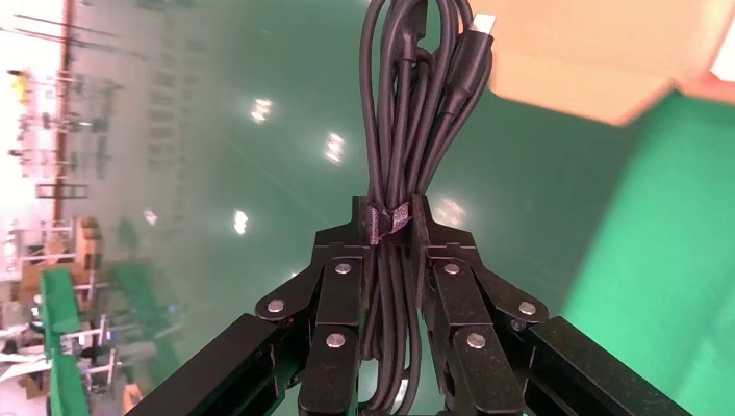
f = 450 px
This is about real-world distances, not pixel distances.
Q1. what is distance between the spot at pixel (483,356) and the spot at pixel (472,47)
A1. Around 10.1 centimetres.

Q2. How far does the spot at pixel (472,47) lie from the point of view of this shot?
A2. The depth is 14.8 centimetres.

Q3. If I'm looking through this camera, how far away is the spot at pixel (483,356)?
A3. Looks like 8.9 centimetres.

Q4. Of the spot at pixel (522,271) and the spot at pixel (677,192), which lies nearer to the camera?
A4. The nearer one is the spot at pixel (677,192).

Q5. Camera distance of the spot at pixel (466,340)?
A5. It's 9.4 centimetres away.

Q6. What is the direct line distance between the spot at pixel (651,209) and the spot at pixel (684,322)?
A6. About 10.9 centimetres, straight-line.

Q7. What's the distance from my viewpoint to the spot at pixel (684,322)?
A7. Roughly 42.1 centimetres from the viewpoint.

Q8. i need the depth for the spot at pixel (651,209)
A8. Depth: 43.5 centimetres.

